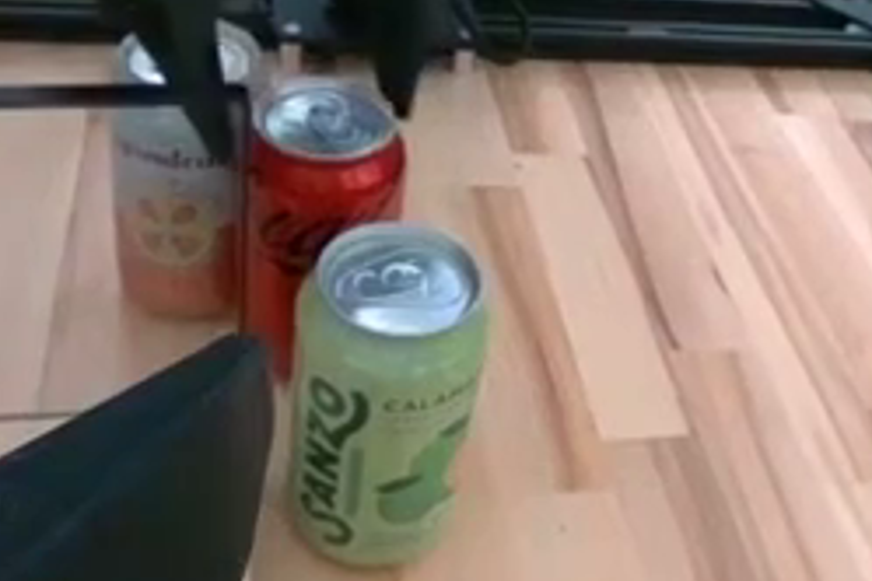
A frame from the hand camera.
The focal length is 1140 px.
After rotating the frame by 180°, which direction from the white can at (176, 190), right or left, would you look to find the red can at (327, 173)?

left

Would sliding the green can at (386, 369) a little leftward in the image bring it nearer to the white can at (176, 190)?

yes

